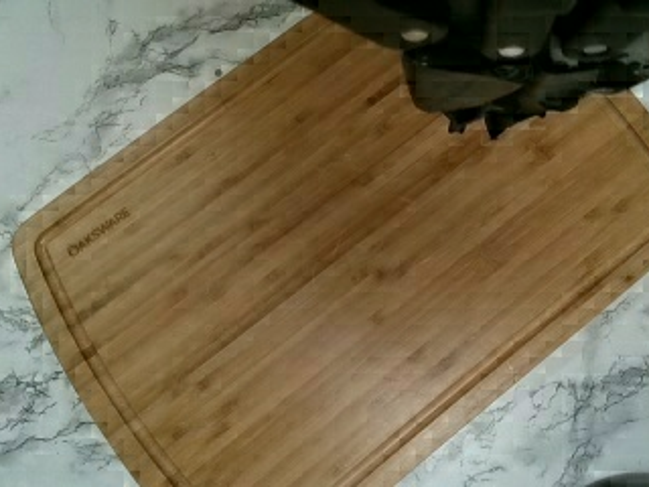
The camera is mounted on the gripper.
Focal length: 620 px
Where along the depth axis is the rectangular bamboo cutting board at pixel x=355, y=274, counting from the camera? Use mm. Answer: Roughly 423mm from the viewpoint.
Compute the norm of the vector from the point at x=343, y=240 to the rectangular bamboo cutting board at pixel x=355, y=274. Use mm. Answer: Roughly 25mm.
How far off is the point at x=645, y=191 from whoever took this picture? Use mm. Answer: Looks like 414mm.
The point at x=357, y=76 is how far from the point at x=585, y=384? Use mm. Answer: That's roughly 266mm.
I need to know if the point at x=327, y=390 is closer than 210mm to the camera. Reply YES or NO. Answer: NO.
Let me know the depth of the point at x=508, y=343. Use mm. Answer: It's roughly 407mm from the lens.
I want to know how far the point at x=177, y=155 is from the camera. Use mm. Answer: Its depth is about 457mm.
